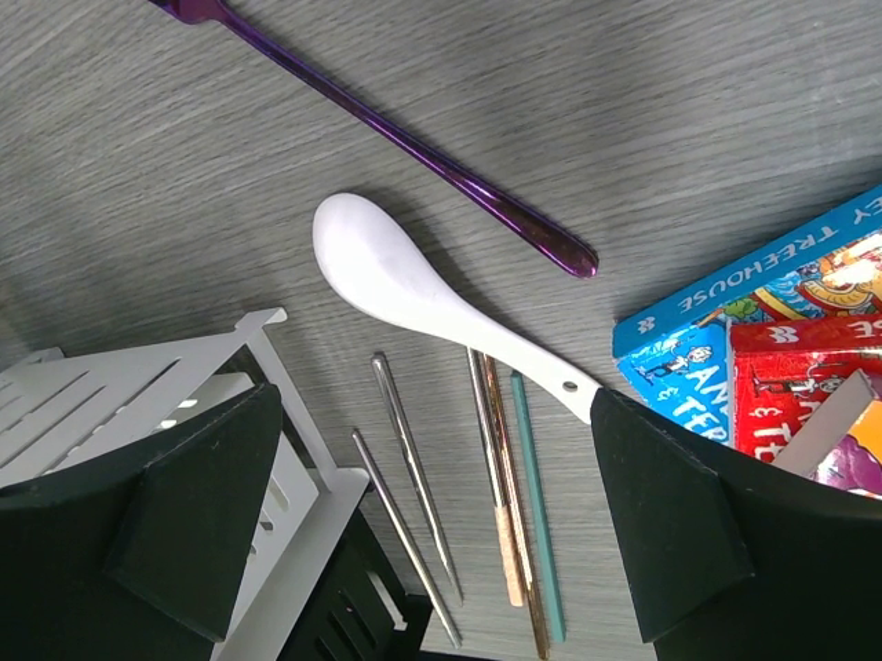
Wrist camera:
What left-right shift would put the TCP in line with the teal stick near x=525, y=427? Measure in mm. 38 millimeters to the right
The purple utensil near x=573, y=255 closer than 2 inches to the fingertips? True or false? false
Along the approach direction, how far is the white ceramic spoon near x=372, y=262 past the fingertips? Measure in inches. 2.4 inches
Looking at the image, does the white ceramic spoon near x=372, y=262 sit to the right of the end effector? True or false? false
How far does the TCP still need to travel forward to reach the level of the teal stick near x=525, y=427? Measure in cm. 3.5 centimeters
